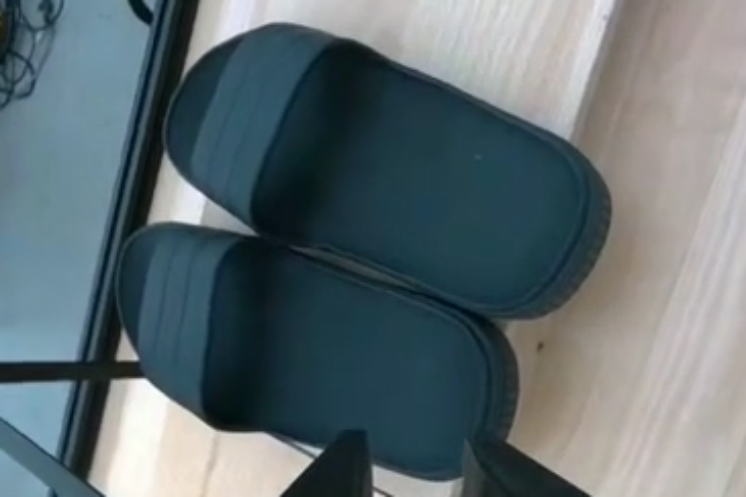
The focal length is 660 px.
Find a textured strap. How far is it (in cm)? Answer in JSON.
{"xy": [274, 54], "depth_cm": 28.6}
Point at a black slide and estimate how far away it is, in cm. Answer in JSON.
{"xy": [301, 352], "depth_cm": 30.7}
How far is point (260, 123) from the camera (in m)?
0.280
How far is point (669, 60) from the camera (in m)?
0.293
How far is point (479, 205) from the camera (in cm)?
26.4
